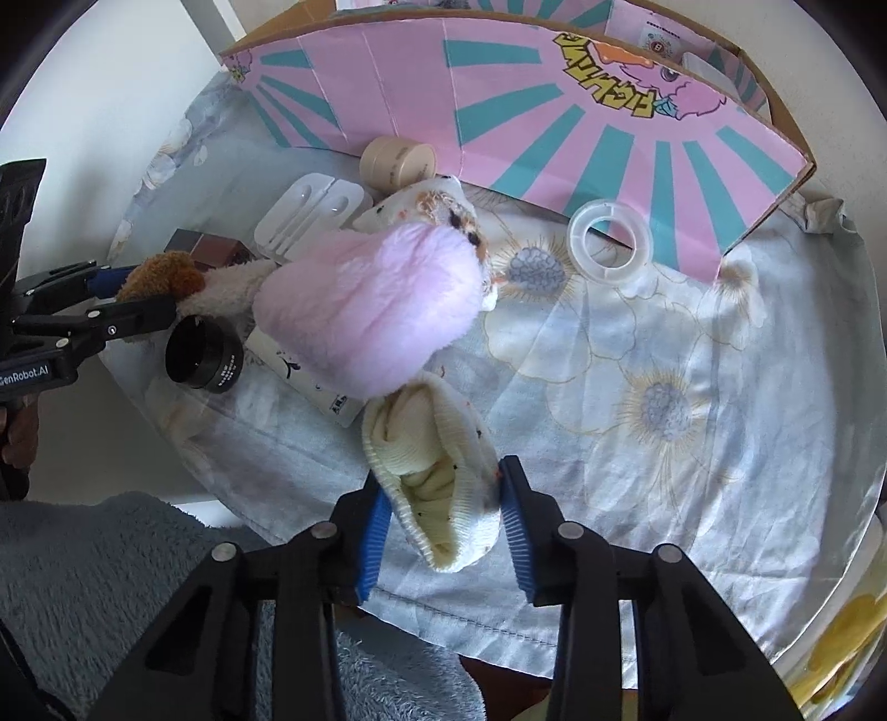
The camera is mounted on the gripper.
the cream speckled sock width (real) - 0.038 metres.
the box at pixel (543, 111) camera depth - 0.129 metres.
depth to the cream speckled sock - 0.108 metres.
